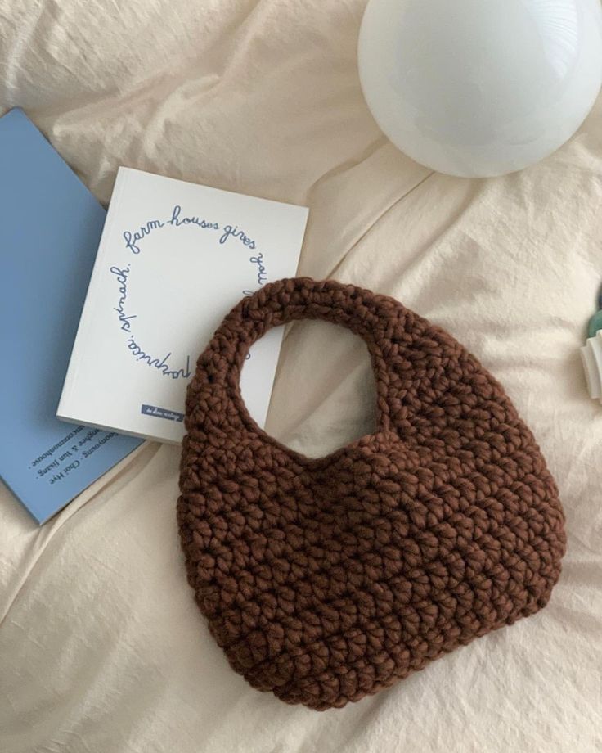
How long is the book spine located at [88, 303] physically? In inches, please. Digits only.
7.4
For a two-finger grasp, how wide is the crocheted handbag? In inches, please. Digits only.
11.1
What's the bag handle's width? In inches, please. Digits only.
6.0
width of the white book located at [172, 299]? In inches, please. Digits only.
6.1
